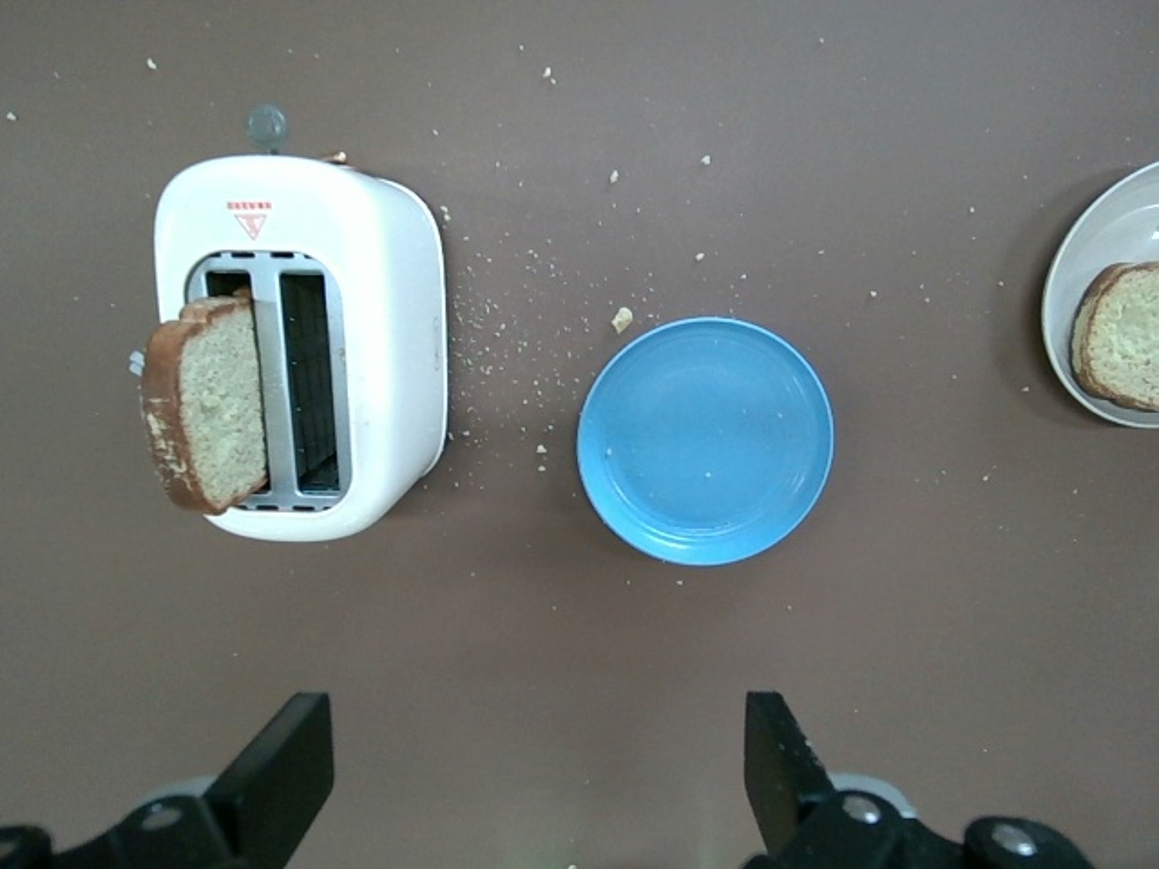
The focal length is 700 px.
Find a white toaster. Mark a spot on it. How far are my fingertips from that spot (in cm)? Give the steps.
Where the fingertips would meet: at (541, 707), depth ~ 16.4 cm
White toaster: at (335, 248), depth ~ 37.8 cm
Ahead = object depth - fingertip depth = 37.8 - 16.4 = 21.4 cm
Right of the fingertips ~ -12.5 cm
Down from the fingertips ~ -16.7 cm
Distance = sqrt(ahead**2 + right**2 + down**2) = sqrt(21.4**2 + (-12.5)**2 + (-16.7)**2) = 29.9 cm
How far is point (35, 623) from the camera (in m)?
0.61
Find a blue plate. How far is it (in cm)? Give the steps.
Position in the image: (707, 420)
Opposite edges: (578, 441), (832, 441)
Span in the image = 832 - 578 = 254 px
Physical span ~ 19.6 cm
Distance = focal length * physical span / span in the image = 700 * 19.6 / 254 = 54.0 cm
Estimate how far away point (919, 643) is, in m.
0.60
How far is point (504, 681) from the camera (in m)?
0.62
